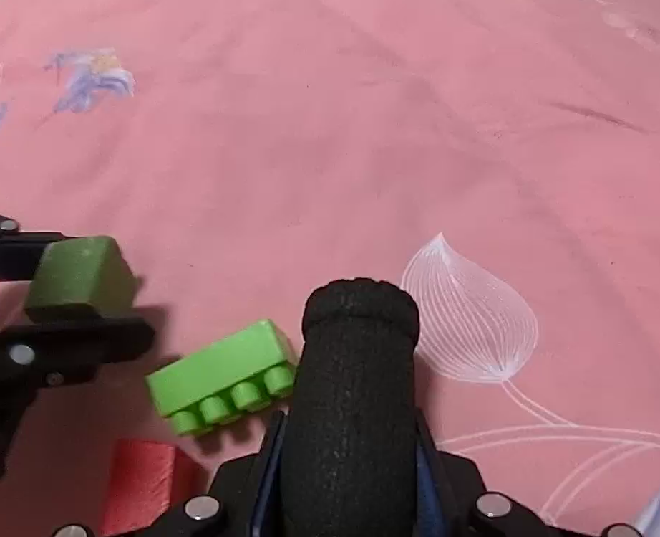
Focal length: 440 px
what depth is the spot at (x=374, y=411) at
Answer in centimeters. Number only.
9.2
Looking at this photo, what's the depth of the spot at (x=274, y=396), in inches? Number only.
5.1
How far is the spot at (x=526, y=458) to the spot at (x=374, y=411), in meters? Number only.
0.061
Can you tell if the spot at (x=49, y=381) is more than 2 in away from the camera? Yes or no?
yes
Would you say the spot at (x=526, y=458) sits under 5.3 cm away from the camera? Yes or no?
no
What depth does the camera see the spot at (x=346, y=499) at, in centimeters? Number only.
7.9
